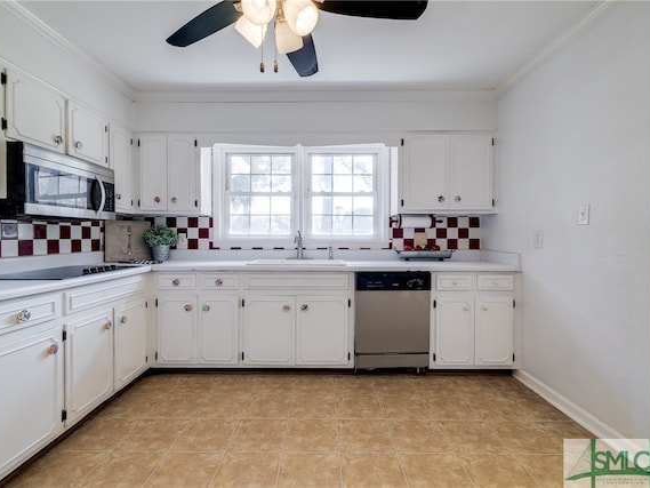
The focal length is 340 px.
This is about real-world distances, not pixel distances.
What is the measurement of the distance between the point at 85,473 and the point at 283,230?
7.48 ft

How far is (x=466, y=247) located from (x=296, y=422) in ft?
7.39

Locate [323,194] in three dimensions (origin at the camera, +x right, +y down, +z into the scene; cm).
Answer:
(-1, -49, 340)

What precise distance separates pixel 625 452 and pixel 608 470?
142 mm

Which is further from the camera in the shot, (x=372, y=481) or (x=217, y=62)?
(x=217, y=62)

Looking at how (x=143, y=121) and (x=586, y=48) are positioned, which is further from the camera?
(x=143, y=121)

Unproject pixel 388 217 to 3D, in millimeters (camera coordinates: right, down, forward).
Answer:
(616, -254, 3340)

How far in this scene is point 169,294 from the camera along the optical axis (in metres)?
2.70

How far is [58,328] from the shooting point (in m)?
1.75

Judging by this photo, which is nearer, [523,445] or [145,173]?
[523,445]

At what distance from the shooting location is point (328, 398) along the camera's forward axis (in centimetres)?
239

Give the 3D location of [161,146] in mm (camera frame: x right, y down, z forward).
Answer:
(-1442, -856, 2981)

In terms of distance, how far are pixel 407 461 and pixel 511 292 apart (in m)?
1.65

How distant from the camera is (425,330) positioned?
2.76 meters

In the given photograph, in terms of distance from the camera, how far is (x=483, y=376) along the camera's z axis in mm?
2798

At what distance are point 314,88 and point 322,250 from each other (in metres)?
1.44

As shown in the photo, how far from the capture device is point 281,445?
6.06ft

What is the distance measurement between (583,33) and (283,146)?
2.19 meters

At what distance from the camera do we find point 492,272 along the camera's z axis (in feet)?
9.07

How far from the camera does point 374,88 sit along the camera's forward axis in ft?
9.64

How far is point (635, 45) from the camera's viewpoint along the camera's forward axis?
1743 mm

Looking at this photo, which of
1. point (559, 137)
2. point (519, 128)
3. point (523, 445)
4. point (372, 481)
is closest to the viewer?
point (372, 481)

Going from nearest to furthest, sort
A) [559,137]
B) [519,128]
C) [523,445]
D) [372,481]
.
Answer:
[372,481] < [523,445] < [559,137] < [519,128]
